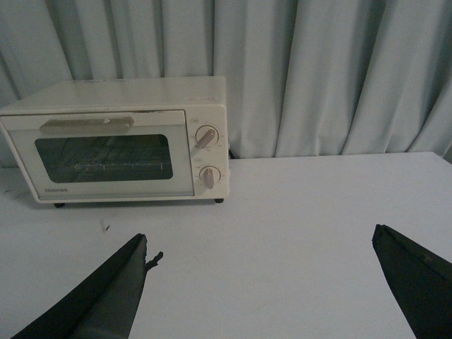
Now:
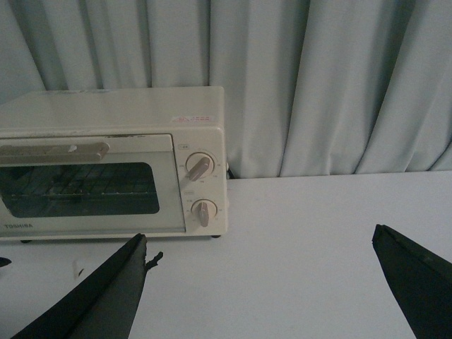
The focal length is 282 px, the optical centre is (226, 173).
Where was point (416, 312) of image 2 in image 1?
on the gripper
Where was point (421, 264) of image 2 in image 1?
on the gripper
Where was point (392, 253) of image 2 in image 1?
on the gripper
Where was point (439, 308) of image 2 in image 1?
on the gripper
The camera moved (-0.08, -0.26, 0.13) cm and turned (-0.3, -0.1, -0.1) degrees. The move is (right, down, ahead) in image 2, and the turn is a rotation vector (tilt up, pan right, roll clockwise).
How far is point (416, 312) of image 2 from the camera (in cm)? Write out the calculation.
Match in image 1: it moves with the camera, so can't triangulate
Estimated depth ≈ 8.1 cm
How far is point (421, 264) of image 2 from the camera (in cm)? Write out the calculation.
Match in image 1: it moves with the camera, so can't triangulate
Estimated depth ≈ 7.8 cm
